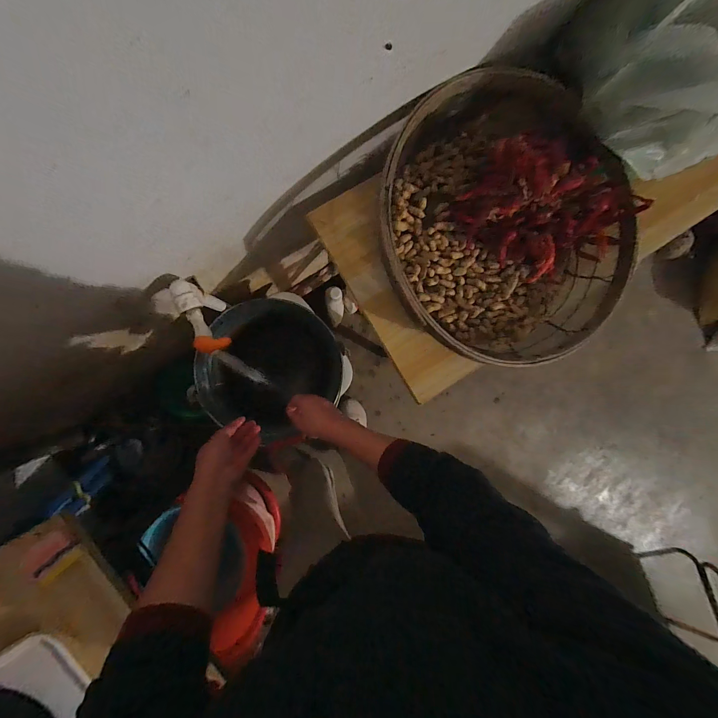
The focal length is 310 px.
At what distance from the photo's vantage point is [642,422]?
146.4 cm

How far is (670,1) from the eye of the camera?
411mm

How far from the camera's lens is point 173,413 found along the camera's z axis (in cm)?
120.5

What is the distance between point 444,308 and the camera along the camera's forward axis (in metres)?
0.55

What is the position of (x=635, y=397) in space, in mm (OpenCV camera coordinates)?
(1274, 180, 1437)

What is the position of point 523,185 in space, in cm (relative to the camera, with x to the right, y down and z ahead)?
(24.1, -25.4, 45.5)

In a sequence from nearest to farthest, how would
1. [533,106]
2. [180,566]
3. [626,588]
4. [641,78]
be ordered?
[180,566], [641,78], [533,106], [626,588]

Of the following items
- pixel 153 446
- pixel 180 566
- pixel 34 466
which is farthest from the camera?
pixel 153 446

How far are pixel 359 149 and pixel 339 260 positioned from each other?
175 millimetres

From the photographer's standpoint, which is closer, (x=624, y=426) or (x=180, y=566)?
(x=180, y=566)

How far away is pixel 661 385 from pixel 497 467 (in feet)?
2.80

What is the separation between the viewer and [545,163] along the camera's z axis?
1.497 ft

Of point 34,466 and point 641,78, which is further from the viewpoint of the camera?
point 34,466

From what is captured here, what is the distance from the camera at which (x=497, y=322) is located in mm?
561

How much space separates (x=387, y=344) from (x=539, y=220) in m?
0.32

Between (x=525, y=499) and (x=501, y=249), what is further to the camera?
(x=525, y=499)

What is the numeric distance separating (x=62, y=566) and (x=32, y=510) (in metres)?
0.66

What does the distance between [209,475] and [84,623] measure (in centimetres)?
32.4

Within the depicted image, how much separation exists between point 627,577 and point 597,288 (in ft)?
4.88

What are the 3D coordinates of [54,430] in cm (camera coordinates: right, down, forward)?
(-92.5, 21.7, 94.5)

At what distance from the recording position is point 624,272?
52.7cm

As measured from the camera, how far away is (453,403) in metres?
1.37

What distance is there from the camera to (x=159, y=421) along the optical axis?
1.17 metres
